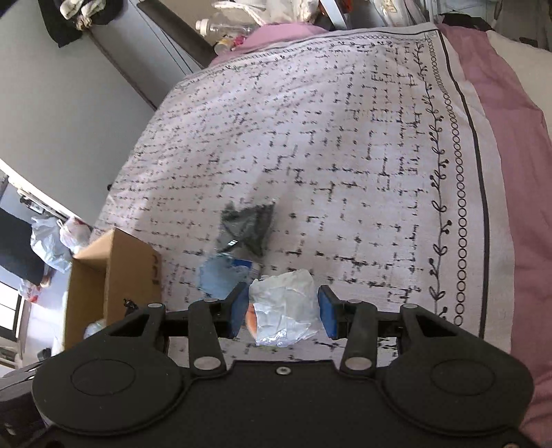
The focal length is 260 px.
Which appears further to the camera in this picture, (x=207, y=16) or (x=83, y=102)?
(x=83, y=102)

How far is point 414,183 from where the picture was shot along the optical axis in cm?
25.9

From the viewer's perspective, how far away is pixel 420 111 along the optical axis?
0.296 m

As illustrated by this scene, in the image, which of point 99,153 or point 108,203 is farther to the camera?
point 99,153

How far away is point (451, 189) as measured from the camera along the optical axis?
0.241 metres

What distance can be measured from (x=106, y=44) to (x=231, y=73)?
4.376ft

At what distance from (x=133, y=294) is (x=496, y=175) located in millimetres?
476

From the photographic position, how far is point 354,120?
12.81 inches

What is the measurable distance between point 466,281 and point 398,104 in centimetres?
25.5

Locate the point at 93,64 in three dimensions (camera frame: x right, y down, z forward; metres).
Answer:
(-1.189, -1.016, 1.028)

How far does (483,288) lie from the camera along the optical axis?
0.189 meters

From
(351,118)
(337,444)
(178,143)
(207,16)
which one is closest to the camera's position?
(337,444)

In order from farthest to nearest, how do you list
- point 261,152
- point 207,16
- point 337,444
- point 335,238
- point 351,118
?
point 207,16 > point 261,152 > point 351,118 > point 335,238 > point 337,444

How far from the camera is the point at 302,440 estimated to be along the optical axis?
0.034 metres

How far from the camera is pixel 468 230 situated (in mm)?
218

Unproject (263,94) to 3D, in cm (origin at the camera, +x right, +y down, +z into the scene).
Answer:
(-4.0, -26.0, 45.6)

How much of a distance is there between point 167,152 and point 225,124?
0.509ft

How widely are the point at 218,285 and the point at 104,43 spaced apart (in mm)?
1784

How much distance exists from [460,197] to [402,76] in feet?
0.798

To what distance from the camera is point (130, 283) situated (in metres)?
0.291

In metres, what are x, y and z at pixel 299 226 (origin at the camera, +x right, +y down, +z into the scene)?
(0.018, -0.001, 0.288)

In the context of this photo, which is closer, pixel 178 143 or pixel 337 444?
pixel 337 444

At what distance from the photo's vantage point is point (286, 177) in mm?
326
